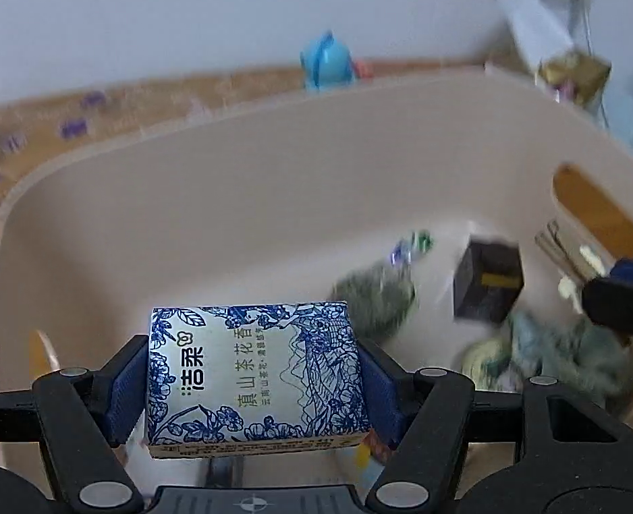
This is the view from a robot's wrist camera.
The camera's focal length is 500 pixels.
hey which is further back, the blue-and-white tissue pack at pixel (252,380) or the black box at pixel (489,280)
black box
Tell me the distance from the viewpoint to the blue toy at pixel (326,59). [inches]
16.7
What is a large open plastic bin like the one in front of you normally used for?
It is normally used for holding or storing loose items.
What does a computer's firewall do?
Filters network traffic to block unwanted connections
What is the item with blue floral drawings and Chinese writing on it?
It looks like a pack of tissues.
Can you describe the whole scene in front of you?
I'm holding a small blue-and-white patterned pack between my gripper's jaws, over a pale plastic bin. Inside the bin are a dark cube-shaped box, a crumpled greyish-green item and some other odds and ends. Behind the bin, a small blue toy-like object sits on a brown patterned surface near a pale wall.
